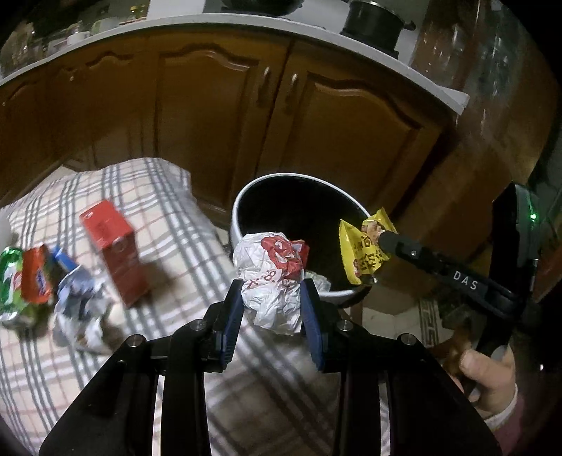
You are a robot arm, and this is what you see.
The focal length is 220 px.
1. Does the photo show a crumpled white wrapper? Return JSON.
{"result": true}
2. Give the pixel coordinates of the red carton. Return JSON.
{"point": [114, 256]}
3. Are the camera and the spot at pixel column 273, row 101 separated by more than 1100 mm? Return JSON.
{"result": false}
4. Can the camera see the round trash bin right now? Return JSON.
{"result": true}
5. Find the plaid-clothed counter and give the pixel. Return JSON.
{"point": [169, 218]}
